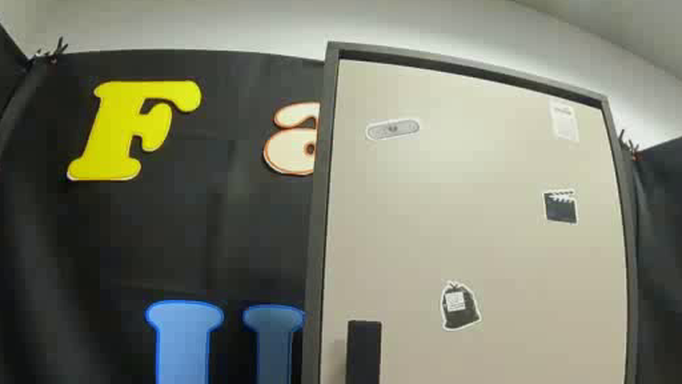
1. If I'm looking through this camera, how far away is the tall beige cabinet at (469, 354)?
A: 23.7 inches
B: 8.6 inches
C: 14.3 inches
C
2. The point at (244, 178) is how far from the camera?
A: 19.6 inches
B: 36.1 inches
B
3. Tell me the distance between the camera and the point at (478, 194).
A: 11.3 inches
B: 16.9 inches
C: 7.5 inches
B
